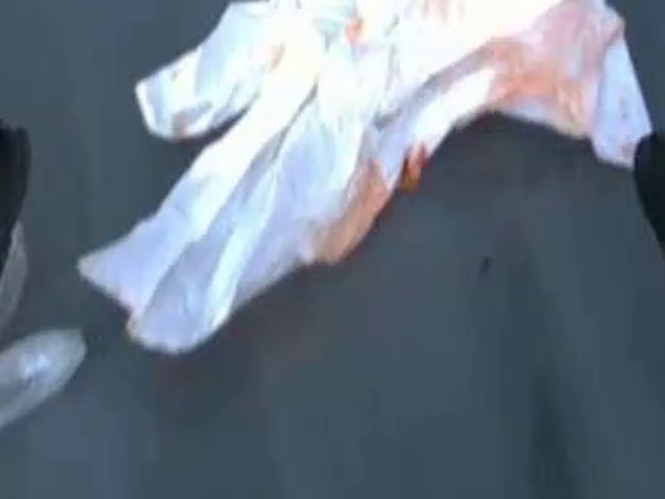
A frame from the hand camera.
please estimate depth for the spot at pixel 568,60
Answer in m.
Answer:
Approximately 0.156 meters.
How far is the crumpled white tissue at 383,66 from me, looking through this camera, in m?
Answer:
Approximately 0.153 meters.
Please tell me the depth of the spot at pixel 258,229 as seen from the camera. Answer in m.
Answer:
0.142 meters from the camera.
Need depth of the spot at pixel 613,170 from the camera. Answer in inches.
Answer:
About 6.6 inches from the camera.
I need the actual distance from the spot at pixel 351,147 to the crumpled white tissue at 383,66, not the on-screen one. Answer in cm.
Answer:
Looks like 1.5 centimeters.
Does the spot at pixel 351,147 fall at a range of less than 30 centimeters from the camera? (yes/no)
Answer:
yes
